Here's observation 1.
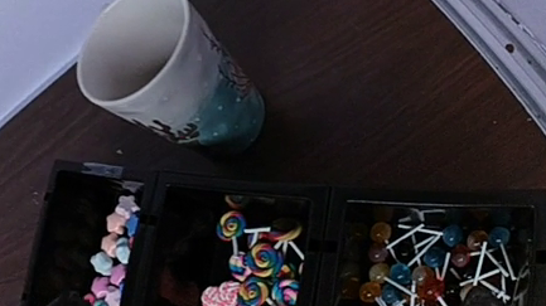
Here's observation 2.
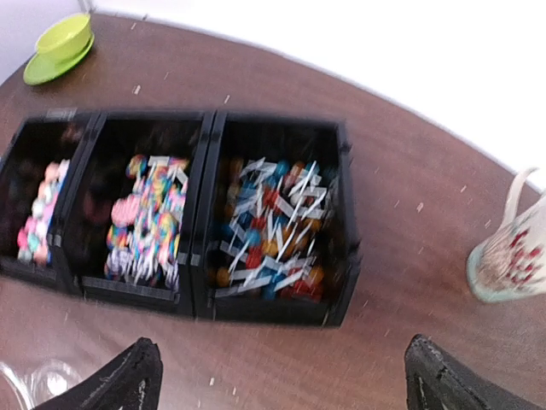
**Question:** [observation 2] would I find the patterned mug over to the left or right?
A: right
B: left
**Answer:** A

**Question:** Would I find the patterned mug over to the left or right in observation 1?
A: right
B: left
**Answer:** B

